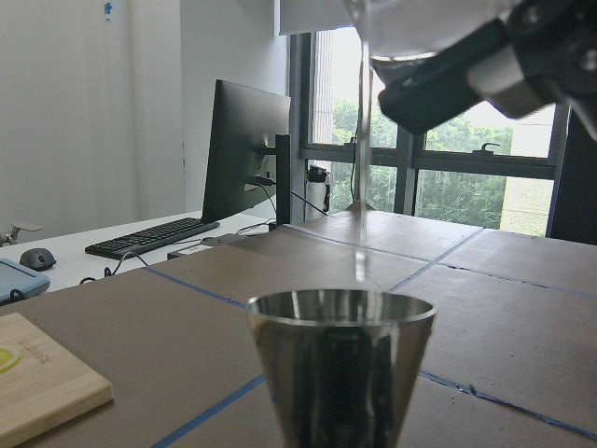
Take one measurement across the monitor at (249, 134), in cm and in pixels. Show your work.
Physical size: about 31.3 cm
Edge pixels: (241, 211), (254, 88)
Size in the image = sqrt((254 - 241)^2 + (211 - 88)^2) = 124 px
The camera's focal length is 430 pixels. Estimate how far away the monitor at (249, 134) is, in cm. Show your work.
Distance from the camera = focal length * physical size / size in the image = 430 * 31.3 / 124 = 108.5 cm
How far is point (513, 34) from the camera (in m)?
0.10
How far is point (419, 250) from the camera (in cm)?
96.3
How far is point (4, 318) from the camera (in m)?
0.54
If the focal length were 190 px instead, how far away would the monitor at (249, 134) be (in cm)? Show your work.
Distance from the camera = focal length * physical size / size in the image = 190 * 31.3 / 124 = 48.0 cm
